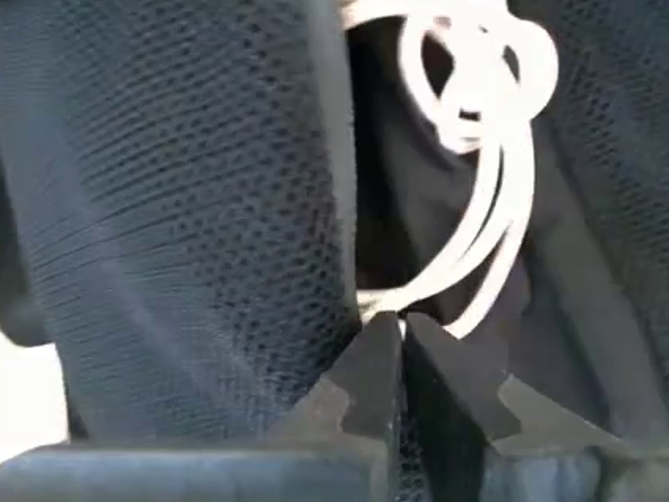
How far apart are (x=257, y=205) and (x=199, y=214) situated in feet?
0.049

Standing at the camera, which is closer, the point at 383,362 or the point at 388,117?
the point at 383,362

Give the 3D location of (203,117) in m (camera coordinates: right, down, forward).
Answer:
(-0.027, -0.028, 0.108)

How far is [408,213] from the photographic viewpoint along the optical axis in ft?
0.416

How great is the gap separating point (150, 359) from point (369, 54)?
93 millimetres

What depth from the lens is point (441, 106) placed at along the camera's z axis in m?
0.115

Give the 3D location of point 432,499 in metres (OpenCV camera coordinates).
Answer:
(0.016, 0.041, 0.083)

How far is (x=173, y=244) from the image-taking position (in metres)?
0.118

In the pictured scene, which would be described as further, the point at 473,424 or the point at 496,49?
the point at 496,49

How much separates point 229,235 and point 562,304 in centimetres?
8.8

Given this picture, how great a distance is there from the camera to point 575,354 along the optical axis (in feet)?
0.440

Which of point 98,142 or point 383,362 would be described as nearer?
point 383,362

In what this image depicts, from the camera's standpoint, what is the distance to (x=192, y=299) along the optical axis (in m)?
0.119

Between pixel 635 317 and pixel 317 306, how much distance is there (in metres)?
0.089

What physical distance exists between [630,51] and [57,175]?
0.488ft

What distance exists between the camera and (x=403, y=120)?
0.123 metres

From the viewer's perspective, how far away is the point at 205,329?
119 millimetres

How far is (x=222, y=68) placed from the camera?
104 millimetres

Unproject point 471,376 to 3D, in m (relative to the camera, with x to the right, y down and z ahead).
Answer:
(0.020, 0.018, 0.073)

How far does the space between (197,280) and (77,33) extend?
0.063 m

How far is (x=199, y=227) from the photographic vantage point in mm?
114
